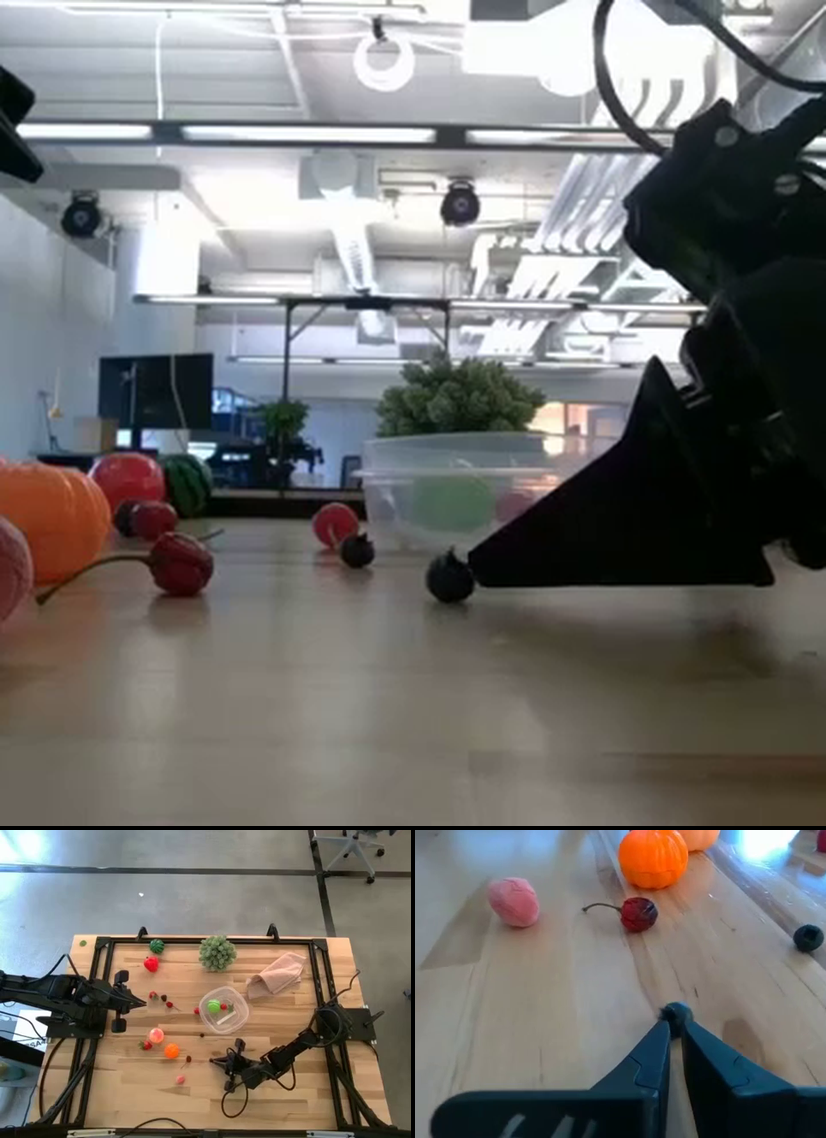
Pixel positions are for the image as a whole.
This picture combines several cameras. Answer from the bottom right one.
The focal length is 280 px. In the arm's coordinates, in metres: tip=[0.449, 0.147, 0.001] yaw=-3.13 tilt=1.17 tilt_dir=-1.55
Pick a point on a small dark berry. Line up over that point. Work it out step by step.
Small dark berry: at (675, 1011)
Spot straight below the gripper: (677, 1039)
Gap right in the image ≈ 0.000 m
Gap up in the image ≈ 0.009 m
Image right, in the arm's axes = (cos(yaw), sin(yaw)) = (cos(-3.13), sin(-3.13)) = (-1.000, -0.012)
Image up, in the arm's axes = (-sin(yaw), cos(yaw)) = (0.012, -1.000)
Move = gap right × image right + gap up × image up = 0.000 × (-1.000, -0.012) + 0.009 × (0.012, -1.000) = (0.000, -0.009) m
Target = tip + move = (0.449, 0.147) + (0.000, -0.009) = (0.449, 0.138) m
Length of the move = √(0.000² + (-0.009)²) = 0.009 m
Lined up already (within 0.02 m)? 0.009 < 0.02, so yes
